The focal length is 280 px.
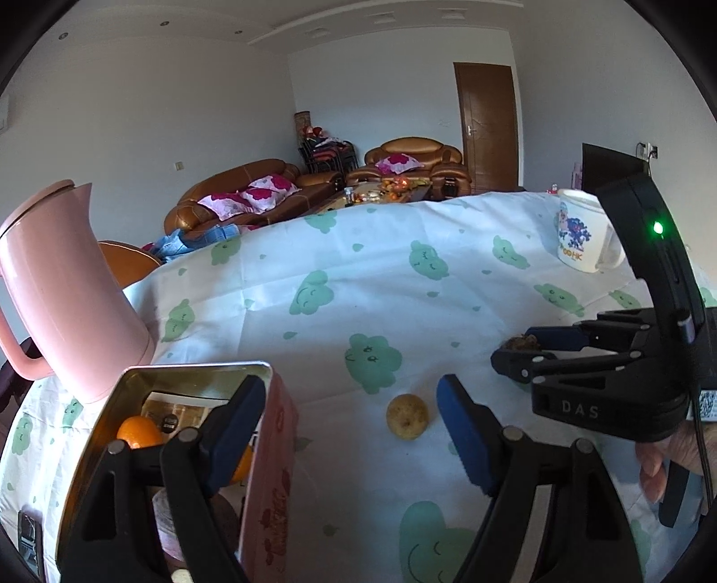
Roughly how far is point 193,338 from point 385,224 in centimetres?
27.1

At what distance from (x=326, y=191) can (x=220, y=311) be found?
2975 mm

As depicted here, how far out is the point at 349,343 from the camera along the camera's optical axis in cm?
23.7

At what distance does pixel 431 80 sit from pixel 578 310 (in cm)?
430.1

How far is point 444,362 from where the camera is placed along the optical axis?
20.3 cm

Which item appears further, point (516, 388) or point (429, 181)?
point (429, 181)

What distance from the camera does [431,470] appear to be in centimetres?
13.5

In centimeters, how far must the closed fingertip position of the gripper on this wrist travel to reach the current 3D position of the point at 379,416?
6.0

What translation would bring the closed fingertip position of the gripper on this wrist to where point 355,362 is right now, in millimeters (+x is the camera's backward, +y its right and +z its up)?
(-85, 4, -9)

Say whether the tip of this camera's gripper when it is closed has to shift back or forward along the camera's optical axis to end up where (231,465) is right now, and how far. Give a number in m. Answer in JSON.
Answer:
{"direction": "back", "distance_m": 0.059}

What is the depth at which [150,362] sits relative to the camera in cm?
25.0

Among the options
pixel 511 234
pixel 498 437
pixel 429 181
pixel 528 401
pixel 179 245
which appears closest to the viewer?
pixel 498 437

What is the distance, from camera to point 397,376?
198mm

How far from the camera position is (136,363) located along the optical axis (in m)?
0.229

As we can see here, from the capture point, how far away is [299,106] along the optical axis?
360.3cm

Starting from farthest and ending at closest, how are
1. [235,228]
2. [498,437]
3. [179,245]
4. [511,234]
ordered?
[235,228] → [179,245] → [511,234] → [498,437]

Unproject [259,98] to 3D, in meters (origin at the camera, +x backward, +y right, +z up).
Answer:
(-2.866, -1.278, 2.919)

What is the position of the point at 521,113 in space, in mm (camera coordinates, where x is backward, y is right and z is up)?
(-2660, 2499, 2829)

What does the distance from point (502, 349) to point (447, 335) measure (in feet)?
0.204

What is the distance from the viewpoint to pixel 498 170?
3.333 metres

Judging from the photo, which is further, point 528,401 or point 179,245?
point 179,245

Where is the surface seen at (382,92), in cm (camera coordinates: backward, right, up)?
(-315.1, 47.1, 320.1)

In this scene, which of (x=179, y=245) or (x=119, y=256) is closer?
(x=119, y=256)

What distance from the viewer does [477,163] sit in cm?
338.8

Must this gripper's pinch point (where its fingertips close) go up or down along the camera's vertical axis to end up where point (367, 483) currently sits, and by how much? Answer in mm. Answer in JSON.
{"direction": "down", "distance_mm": 68}

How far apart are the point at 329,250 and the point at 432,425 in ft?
0.786

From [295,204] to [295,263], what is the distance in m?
2.389
